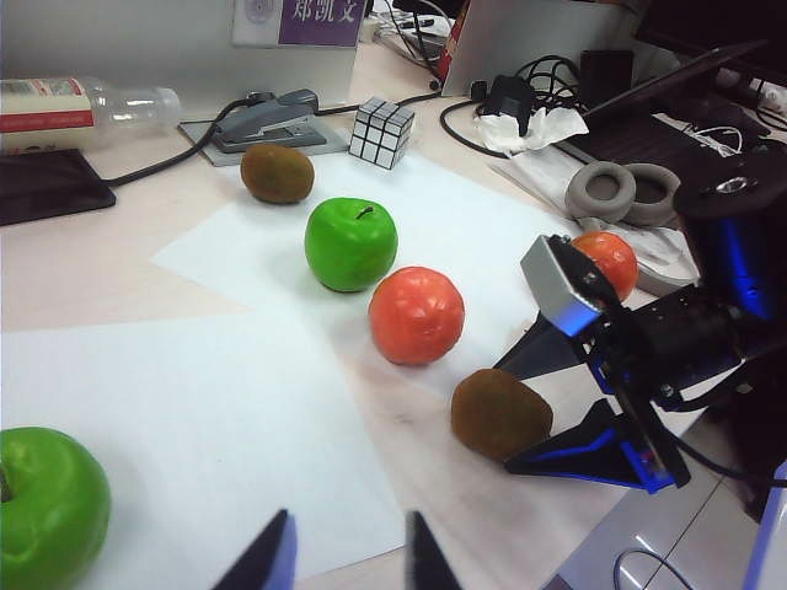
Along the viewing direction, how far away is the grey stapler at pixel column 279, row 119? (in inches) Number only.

24.8

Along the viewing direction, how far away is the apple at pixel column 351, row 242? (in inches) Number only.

17.7

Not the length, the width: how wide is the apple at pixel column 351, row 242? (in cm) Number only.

7.8

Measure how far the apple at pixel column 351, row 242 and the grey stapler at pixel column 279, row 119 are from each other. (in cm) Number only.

25.8

